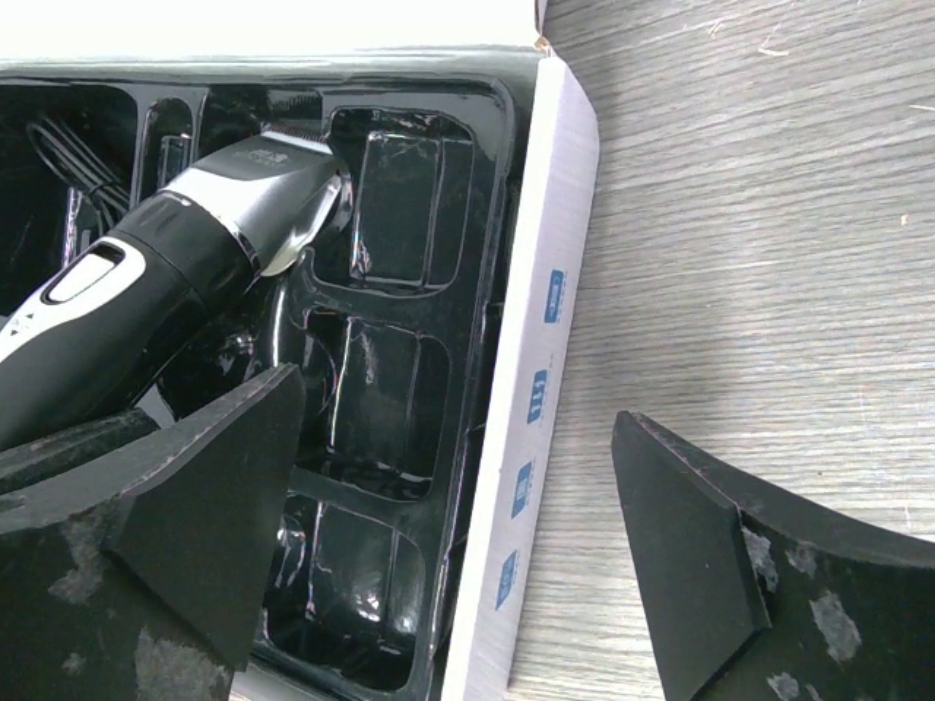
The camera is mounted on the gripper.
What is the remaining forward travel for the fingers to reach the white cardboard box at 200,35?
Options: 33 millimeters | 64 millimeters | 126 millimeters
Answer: 126 millimeters
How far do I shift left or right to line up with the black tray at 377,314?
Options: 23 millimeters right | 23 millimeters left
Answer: 23 millimeters left
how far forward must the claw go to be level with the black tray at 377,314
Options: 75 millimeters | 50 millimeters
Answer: 50 millimeters
